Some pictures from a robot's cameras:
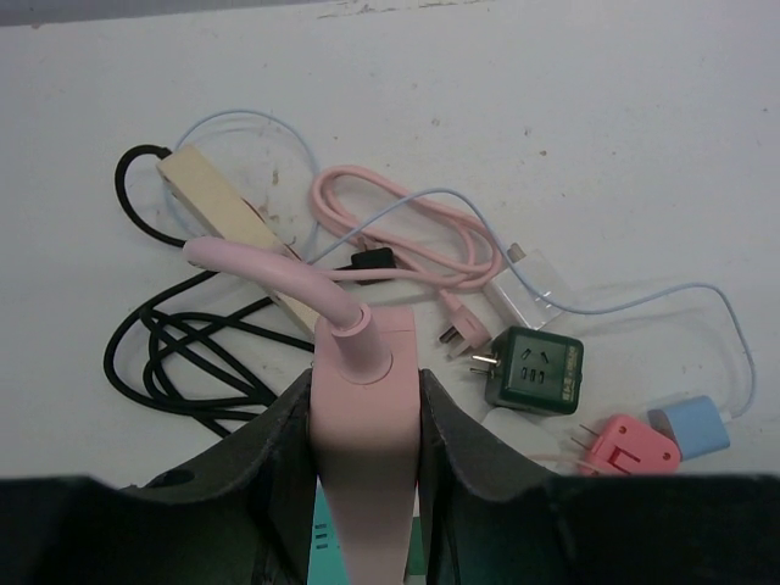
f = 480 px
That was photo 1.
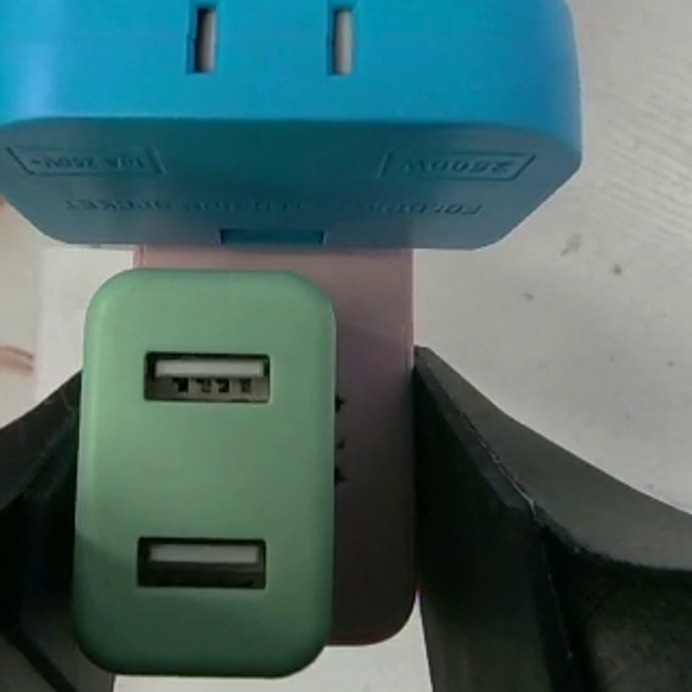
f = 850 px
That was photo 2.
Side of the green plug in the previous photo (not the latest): right.
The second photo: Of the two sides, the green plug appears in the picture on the left.
